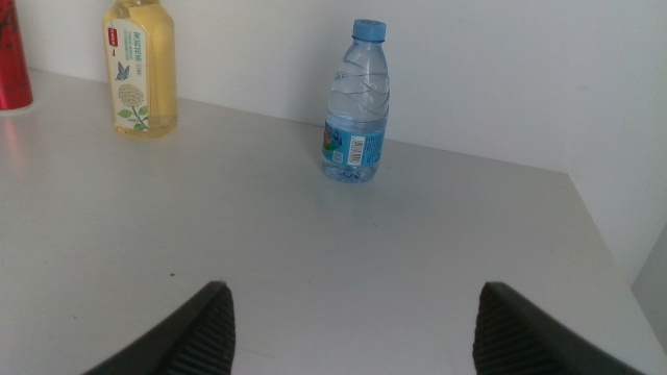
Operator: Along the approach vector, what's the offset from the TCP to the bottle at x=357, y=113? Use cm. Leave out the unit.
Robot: 38.0
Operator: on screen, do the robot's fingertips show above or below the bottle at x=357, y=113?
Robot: Below
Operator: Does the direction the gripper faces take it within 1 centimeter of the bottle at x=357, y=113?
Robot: No
